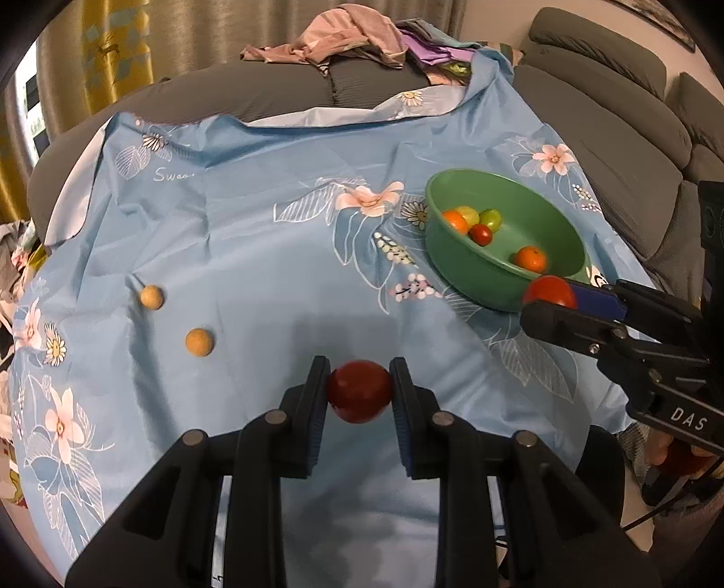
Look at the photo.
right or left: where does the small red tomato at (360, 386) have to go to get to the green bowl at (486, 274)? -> Right.
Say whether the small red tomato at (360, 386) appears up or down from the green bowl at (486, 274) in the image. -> Down.
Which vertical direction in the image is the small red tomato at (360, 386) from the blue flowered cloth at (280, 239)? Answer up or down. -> Down.
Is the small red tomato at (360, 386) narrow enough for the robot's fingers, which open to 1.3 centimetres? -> No.
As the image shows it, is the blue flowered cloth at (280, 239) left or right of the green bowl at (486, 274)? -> Left.
